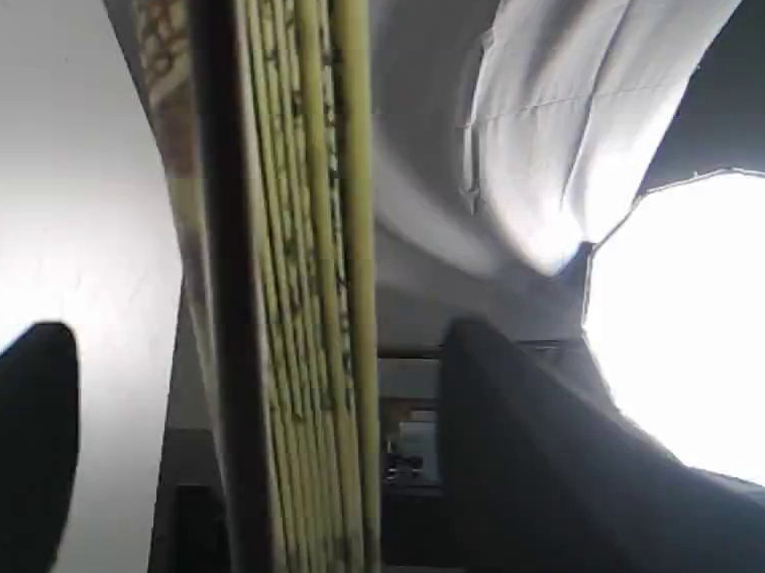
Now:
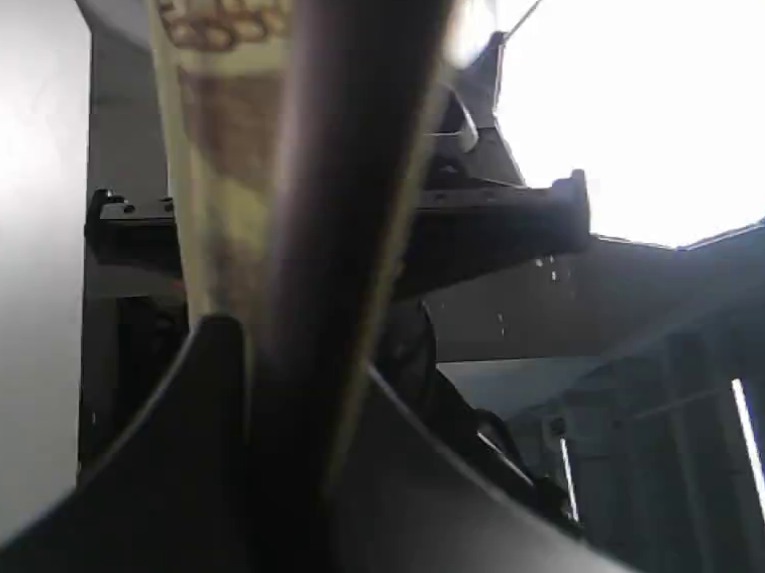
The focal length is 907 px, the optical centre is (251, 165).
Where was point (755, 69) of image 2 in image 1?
out of view
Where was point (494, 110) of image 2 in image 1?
[582, 322]
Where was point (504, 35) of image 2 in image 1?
[592, 246]
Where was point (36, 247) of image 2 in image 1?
[118, 442]
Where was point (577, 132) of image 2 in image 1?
[671, 353]
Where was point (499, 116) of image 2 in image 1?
[587, 329]
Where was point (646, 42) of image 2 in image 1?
[743, 265]
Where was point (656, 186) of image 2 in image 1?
[758, 418]
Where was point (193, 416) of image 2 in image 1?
on the gripper
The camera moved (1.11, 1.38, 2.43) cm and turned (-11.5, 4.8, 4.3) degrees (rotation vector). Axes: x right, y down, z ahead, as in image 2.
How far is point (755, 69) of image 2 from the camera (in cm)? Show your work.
In image 1: out of view, so can't triangulate
Depth by eye ≈ 285.3 cm
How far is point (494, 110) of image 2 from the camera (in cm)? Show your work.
In image 1: (582, 322)
Lens distortion: small
Corrected for the turn = (582, 322) rotated by (11.5, -4.8, -4.3) degrees = (499, 115)
Shift in x = 499 - 494 = 5 px, too small to triangulate
Depth by eye ≈ 300.9 cm
